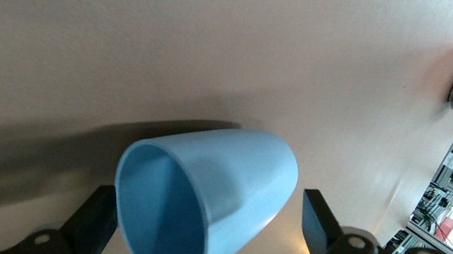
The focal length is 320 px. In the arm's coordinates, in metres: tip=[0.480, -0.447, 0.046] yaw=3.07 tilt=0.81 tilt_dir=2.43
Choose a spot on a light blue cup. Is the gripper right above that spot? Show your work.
Light blue cup: at (199, 193)
Spot straight below the gripper: (209, 206)
Error right in the image ≈ -0.013 m
Error up in the image ≈ 0.030 m
Image right, in the arm's axes = (cos(yaw), sin(yaw)) = (cos(3.07), sin(3.07)) = (-0.997, 0.072)
Image up, in the arm's axes = (-sin(yaw), cos(yaw)) = (-0.072, -0.997)
Move = error right × image right + error up × image up = -0.013 × (-0.997, 0.072) + 0.030 × (-0.072, -0.997) = (0.011, -0.031) m
New position = tip + move = (0.480, -0.447) + (0.011, -0.031) = (0.491, -0.478) m
Length of the move = √(0.011² + (-0.031)²) = 0.033 m
Lined up (within 0.02 m)? 0.033 ≥ 0.02, so no
